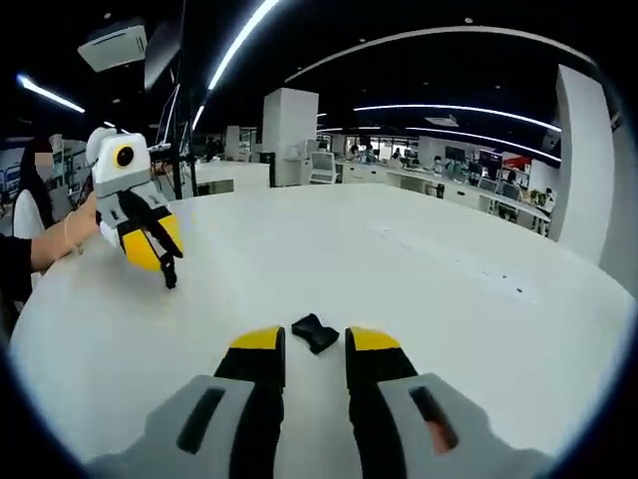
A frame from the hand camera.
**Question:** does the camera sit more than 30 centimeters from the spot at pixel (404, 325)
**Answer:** no

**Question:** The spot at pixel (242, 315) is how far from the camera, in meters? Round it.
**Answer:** Around 0.15 meters.

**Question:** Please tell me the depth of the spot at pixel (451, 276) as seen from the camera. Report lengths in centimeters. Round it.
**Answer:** It's roughly 21 centimeters from the lens.

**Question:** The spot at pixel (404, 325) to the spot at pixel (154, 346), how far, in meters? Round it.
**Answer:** Roughly 0.19 meters.

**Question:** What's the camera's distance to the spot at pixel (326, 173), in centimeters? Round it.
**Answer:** Roughly 325 centimeters from the viewpoint.

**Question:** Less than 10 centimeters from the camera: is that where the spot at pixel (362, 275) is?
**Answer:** no

